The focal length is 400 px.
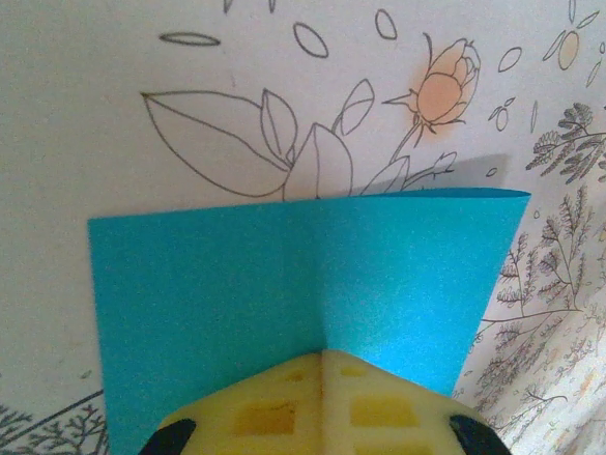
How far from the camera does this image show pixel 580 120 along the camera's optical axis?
0.12 meters

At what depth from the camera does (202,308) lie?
0.07m

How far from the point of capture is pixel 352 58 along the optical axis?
68mm

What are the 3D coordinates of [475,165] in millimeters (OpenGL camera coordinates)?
(43, 15, -98)

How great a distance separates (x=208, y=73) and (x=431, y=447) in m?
0.06

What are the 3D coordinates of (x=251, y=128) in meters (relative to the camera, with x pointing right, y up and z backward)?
(-0.008, 0.015, -0.063)

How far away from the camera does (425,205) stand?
90 millimetres

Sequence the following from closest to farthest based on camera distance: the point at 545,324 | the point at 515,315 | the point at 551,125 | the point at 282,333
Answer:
the point at 282,333
the point at 551,125
the point at 515,315
the point at 545,324

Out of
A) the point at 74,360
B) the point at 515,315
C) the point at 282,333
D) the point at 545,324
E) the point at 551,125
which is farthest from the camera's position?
the point at 545,324

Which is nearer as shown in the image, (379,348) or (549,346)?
(379,348)

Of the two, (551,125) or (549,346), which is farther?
(549,346)

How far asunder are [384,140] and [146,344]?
0.186ft

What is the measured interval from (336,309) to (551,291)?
117 mm

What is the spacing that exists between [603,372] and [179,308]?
0.31 metres

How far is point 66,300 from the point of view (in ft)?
0.19

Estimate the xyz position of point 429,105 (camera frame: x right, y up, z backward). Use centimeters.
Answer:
(2.6, 2.5, -8.2)

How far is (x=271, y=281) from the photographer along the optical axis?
0.08 meters

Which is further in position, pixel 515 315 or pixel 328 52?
pixel 515 315

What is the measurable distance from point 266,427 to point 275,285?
0.03 m

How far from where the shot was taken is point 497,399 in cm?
17.1

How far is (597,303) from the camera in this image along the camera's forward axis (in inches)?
7.86

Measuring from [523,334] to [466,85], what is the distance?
0.12 m

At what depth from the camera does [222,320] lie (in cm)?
7.3
